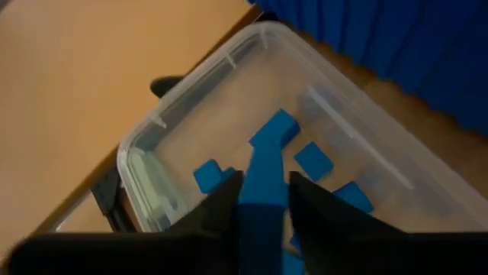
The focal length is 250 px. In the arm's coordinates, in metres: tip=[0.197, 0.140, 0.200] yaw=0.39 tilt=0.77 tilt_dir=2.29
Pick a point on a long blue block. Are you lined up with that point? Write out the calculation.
Long blue block: at (265, 187)
Where the gripper would land, going straight down: (268, 182)
Error right in the image ≈ 0.004 m
Error up in the image ≈ -0.007 m
Image right, in the arm's axes = (cos(yaw), sin(yaw)) = (cos(0.39), sin(0.39)) = (0.925, 0.380)
Image up, in the arm's axes = (-sin(yaw), cos(yaw)) = (-0.380, 0.925)
Move = error right × image right + error up × image up = 0.004 × (0.925, 0.380) + (-0.007) × (-0.380, 0.925) = (0.006, -0.005) m
Goal = tip + move = (0.197, 0.140) + (0.006, -0.005) = (0.203, 0.135) m
Length of the move = √(0.006² + (-0.005)²) = 0.008 m
Lined up (within 0.02 m)? 0.008 < 0.02, so yes
